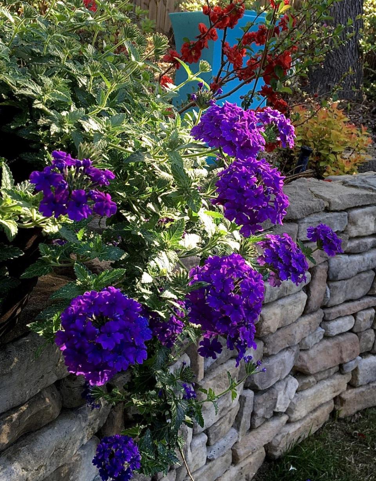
[request] Tell me the distance from the viewpoint to pixel (129, 337).
[reply] 1.28 m
[request] Depth estimate for the limestone block at pixel (299, 430), please.
[reply] 2.18 m
[request] is the rough textured stone at pixel (328, 353) further away than 5 m from cam
Write 1 for yes and 0 for no.
[reply] 0
